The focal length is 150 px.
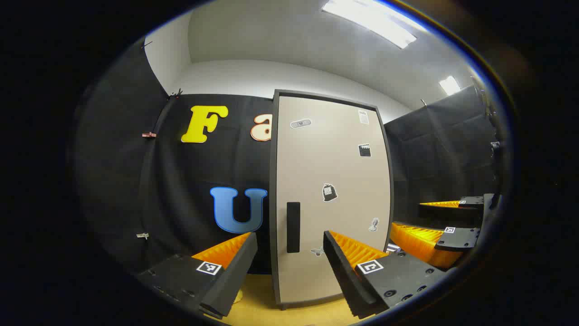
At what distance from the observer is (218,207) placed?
0.70 metres

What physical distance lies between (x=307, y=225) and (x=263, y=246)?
575mm

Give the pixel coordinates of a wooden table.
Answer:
(258,308)

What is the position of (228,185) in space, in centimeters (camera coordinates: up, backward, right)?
(-13.1, -74.5, -33.0)

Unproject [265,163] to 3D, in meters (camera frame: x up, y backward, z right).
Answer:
(0.005, -0.846, -0.131)

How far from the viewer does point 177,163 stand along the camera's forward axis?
67.8 centimetres

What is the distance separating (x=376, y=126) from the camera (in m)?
0.42

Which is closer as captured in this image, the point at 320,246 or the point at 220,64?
the point at 320,246

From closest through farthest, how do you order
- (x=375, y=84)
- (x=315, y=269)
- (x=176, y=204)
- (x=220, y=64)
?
(x=315, y=269)
(x=176, y=204)
(x=220, y=64)
(x=375, y=84)

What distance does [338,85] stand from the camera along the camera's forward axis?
1441mm

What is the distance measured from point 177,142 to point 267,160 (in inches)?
23.27

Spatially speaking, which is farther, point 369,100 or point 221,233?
point 369,100

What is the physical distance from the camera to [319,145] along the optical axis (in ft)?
1.24

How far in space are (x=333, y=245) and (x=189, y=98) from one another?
1.21 meters

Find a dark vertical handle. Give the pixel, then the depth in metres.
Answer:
(293, 226), 0.309 metres

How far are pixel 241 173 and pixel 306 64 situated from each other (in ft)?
5.88

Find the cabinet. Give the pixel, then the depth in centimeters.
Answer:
(332, 199), 34.2 centimeters

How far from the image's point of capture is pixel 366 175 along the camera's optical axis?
0.37 metres

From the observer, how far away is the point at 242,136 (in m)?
0.85

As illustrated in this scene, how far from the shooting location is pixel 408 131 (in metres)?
0.82
